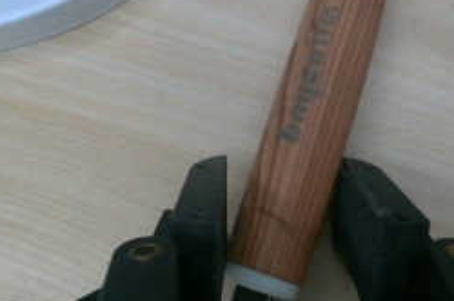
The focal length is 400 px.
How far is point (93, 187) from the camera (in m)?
0.122
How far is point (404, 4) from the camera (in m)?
0.119
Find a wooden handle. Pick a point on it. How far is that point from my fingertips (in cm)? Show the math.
Where the fingertips would meet: at (279, 185), depth ≈ 11.2 cm
Wooden handle: at (287, 194), depth ≈ 8.0 cm
Ahead = object depth − fingertip depth = 8.0 − 11.2 = -3.2 cm
Right of the fingertips ≈ -0.1 cm
Down from the fingertips ≈ 0.0 cm
Total distance = √(ahead² + right² + down²) = √((-3.2)² + (-0.1)² + 0.0²) = 3.2 cm
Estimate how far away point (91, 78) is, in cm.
12.8
